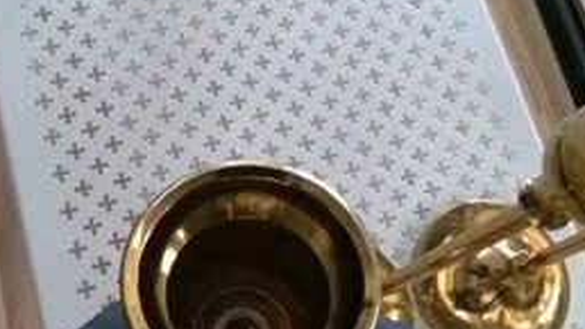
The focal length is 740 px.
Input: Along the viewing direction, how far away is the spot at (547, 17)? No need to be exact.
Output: It's 57 centimetres away.
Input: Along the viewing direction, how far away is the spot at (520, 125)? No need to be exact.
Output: It's 35 centimetres away.
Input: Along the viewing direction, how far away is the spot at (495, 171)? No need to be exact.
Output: It's 34 centimetres away.
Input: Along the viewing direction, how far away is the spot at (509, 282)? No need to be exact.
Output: It's 30 centimetres away.
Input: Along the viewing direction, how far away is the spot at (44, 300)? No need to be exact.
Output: It's 27 centimetres away.
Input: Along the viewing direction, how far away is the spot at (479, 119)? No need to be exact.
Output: It's 34 centimetres away.
